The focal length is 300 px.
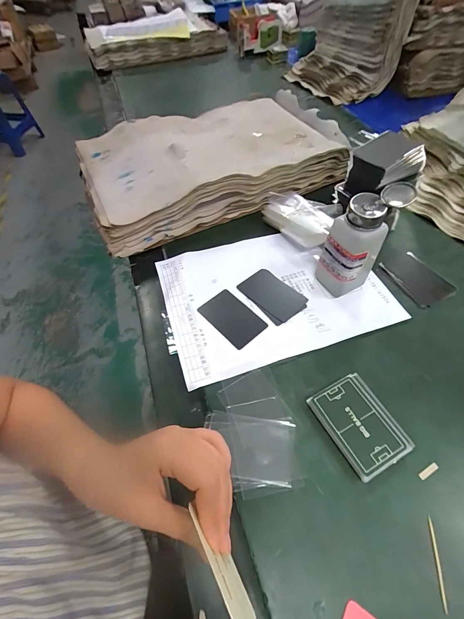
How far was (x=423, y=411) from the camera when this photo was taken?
0.32 meters

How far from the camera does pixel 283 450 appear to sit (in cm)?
30.7

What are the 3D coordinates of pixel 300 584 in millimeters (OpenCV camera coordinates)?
(56, 226, 250)

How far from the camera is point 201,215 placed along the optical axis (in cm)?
48.8

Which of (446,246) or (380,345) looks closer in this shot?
(380,345)

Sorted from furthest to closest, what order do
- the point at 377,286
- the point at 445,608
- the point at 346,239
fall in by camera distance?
the point at 377,286
the point at 346,239
the point at 445,608

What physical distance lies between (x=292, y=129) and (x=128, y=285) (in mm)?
1133

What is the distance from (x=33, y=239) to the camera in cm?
172.6

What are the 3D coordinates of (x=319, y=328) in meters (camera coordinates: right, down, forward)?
(0.113, 0.024, 0.391)

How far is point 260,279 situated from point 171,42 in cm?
112.9

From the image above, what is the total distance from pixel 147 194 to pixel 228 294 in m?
0.20

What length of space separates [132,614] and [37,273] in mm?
1625

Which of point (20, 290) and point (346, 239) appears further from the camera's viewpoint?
point (20, 290)

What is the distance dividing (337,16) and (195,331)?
96.0 centimetres

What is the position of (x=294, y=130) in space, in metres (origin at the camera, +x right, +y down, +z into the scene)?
(0.115, -0.327, 0.556)

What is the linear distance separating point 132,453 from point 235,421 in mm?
126

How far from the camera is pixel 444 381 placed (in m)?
0.34

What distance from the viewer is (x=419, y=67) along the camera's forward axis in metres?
0.77

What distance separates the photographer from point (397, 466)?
29.7cm

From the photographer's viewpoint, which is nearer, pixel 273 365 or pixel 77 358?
pixel 273 365

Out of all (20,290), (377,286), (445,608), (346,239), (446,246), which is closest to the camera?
(445,608)

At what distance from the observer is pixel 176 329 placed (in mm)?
391

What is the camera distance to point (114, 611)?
0.27 meters
